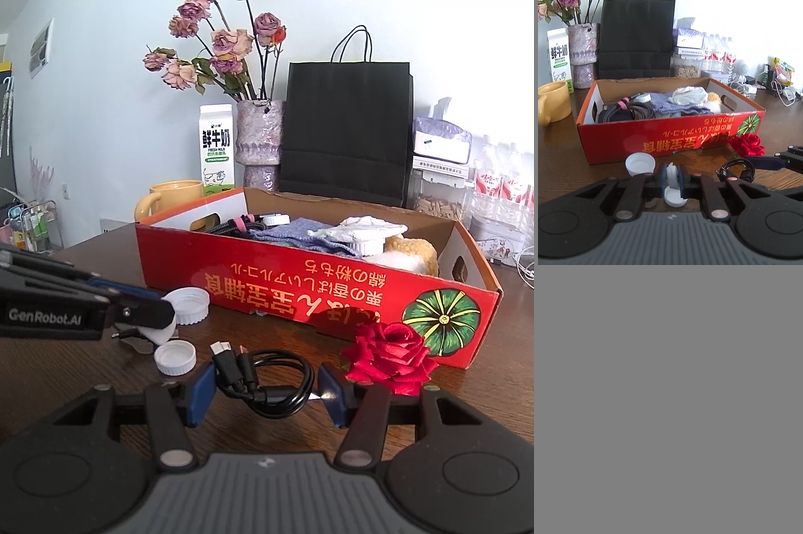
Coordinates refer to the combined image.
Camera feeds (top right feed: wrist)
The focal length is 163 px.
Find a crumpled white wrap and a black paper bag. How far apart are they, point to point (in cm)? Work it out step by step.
Crumpled white wrap: pixel (689, 95), depth: about 32.1 cm
Black paper bag: pixel (636, 40), depth: about 49.0 cm
Offset in the image plane: about 27.7 cm
Depth offset = 49.0 - 32.1 = 16.9 cm
Total distance = sqrt(offset in the image plane^2 + depth offset^2) = sqrt(27.7^2 + 16.9^2) = 32.4 cm
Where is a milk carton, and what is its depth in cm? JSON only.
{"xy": [558, 55], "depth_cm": 39.2}
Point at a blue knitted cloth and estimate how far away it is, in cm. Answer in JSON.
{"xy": [671, 105], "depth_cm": 28.0}
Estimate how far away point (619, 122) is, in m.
0.198
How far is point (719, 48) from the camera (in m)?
0.637
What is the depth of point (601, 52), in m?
0.479
